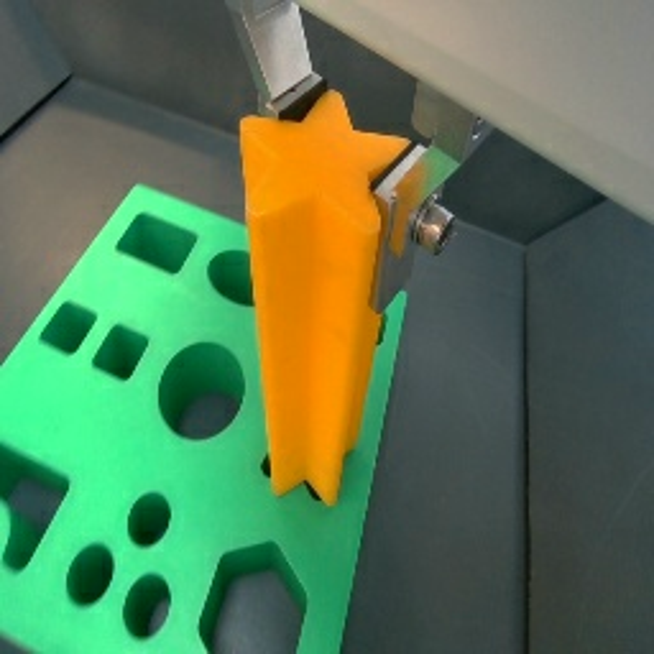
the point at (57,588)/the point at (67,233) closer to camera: the point at (57,588)
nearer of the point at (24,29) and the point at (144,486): the point at (144,486)
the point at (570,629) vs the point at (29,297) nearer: the point at (570,629)
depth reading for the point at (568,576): 23.9 centimeters
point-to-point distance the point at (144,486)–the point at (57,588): 5.0 centimeters
